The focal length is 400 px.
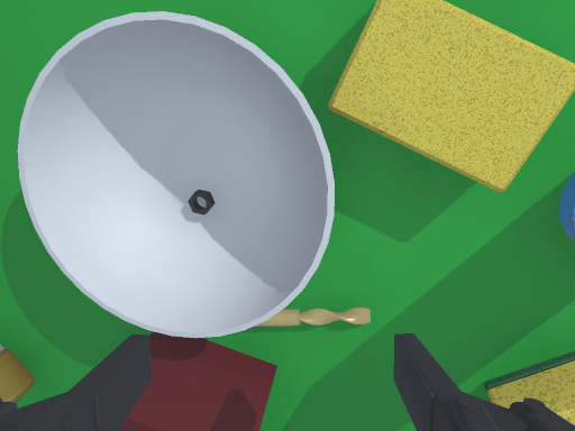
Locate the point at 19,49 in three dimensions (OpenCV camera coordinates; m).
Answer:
(-0.158, -0.098, 0.236)

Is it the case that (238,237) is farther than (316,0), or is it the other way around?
(238,237)

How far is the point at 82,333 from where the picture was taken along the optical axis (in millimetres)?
295

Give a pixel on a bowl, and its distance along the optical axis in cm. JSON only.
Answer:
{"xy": [161, 145], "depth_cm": 23.5}

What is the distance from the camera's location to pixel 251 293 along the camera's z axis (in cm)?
21.7

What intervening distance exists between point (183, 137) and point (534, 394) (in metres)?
0.248

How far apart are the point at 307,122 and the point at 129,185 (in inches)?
4.76

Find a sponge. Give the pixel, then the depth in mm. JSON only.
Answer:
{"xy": [453, 88], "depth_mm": 175}

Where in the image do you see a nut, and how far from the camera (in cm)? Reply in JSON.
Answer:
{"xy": [195, 204], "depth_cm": 24.0}

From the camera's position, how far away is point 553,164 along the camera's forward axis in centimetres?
20.8

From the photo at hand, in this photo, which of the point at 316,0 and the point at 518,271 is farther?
the point at 518,271

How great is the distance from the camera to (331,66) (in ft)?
0.692

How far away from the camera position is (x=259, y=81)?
192 millimetres

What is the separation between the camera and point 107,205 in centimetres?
23.2

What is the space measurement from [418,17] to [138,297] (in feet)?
0.642

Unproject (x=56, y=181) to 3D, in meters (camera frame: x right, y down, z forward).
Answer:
(-0.121, -0.018, 0.209)

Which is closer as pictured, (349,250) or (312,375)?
(349,250)

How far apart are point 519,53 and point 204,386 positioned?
23.7 centimetres

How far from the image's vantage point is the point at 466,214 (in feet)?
0.732

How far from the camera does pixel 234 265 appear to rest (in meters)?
0.235
